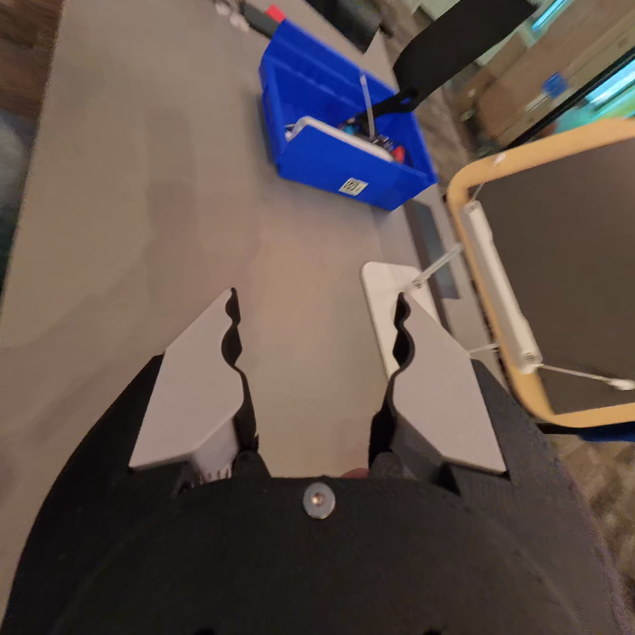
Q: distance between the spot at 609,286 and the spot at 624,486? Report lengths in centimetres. 361.1 cm
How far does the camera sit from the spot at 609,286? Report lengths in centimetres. 29.1 cm
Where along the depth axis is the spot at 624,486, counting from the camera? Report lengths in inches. 95.1 in
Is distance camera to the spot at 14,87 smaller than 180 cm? yes
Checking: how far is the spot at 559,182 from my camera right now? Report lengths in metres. 0.324 m
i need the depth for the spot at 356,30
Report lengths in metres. 0.286 m
